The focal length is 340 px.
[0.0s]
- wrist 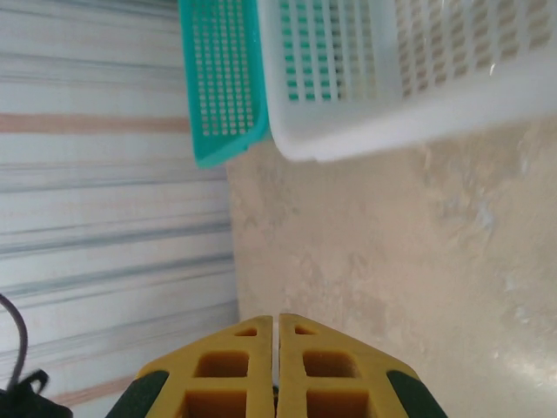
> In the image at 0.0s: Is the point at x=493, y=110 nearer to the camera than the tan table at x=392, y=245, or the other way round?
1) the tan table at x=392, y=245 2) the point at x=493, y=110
2
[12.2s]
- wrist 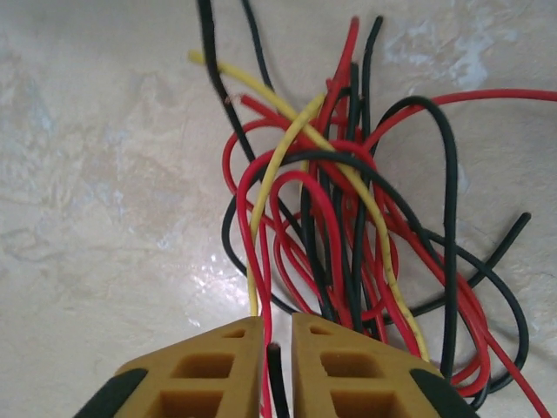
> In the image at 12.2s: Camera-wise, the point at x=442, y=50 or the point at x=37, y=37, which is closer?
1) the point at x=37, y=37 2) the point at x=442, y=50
2
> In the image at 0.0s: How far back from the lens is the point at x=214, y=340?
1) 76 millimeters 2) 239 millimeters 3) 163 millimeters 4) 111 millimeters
1
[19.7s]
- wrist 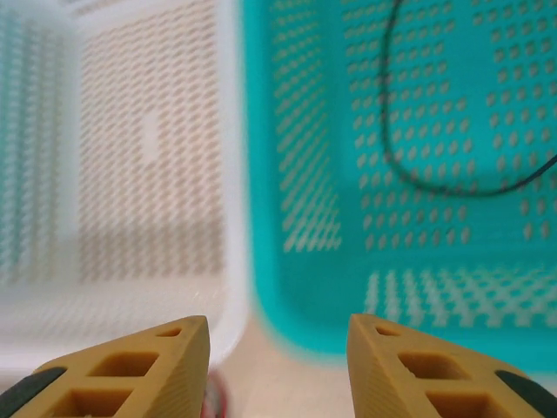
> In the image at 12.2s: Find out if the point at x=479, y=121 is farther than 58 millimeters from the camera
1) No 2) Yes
2
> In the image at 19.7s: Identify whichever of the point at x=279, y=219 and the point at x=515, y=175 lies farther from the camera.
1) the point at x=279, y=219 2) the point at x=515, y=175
2
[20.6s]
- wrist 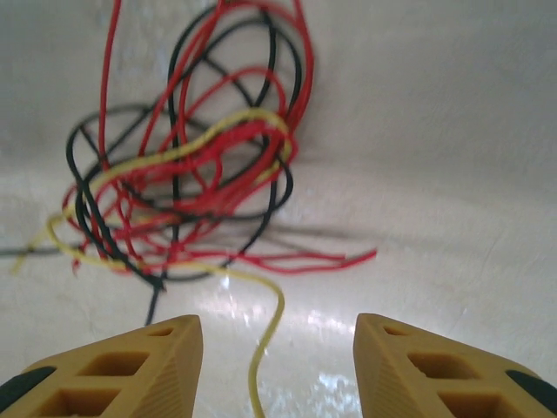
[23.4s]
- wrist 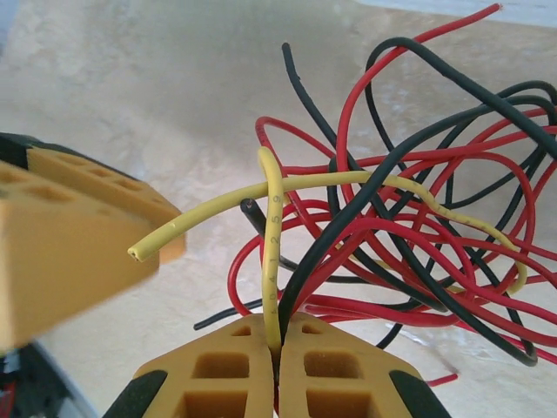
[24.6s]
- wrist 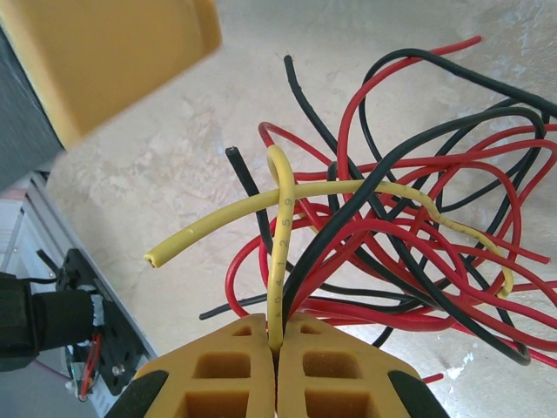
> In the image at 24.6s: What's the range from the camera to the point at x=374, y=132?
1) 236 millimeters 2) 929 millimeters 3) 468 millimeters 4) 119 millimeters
1
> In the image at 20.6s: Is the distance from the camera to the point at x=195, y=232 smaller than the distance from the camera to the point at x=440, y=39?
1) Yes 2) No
2
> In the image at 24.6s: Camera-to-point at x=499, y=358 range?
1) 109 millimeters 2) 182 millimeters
2
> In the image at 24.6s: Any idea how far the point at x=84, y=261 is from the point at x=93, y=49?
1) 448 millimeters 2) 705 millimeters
1
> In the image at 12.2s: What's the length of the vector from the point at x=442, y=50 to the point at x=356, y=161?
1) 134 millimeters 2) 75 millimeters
2
